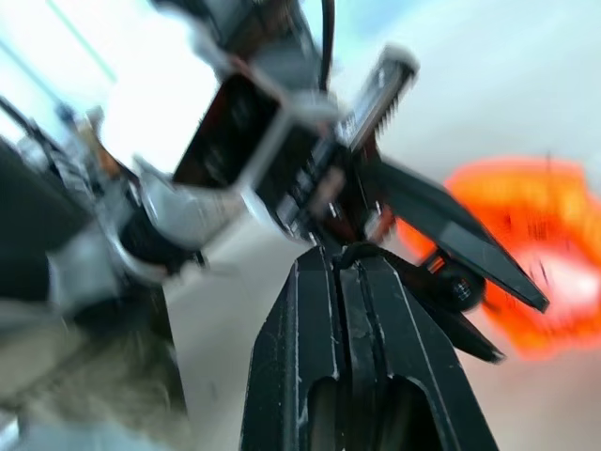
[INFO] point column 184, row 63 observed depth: 4 inches.
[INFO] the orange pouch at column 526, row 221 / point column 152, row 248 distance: 9 inches.
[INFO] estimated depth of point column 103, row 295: 12 inches.
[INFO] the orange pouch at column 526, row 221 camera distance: 8 inches.
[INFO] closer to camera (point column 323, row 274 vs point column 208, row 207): Point column 323, row 274.
